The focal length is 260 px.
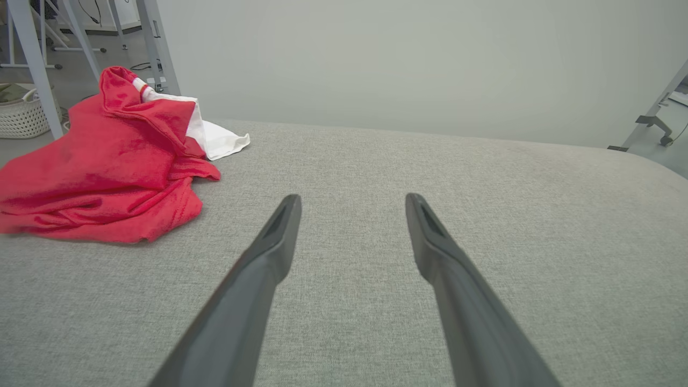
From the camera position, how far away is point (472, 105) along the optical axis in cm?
62.8

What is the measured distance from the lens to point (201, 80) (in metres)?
0.628

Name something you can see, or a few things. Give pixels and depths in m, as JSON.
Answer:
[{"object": "garment", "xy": [102, 161], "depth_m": 0.220}]

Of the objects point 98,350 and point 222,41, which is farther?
point 222,41

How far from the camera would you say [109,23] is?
81.71 inches

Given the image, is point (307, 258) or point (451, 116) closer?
point (307, 258)

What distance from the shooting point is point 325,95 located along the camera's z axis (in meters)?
0.633

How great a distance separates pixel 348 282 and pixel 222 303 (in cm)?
15.7

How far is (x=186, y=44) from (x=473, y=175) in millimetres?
646

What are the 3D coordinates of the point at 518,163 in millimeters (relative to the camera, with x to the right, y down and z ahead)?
(261, -31, 383)

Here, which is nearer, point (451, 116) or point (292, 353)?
point (292, 353)

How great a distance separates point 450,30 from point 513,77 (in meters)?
0.187

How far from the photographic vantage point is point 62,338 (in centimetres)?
16.0

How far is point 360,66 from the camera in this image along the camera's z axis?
588 millimetres

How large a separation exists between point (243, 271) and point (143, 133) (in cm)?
23.9

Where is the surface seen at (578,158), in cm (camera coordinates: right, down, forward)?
(40.6, -4.5, 43.7)

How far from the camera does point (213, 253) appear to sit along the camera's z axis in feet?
0.709

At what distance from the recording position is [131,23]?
2.224 metres
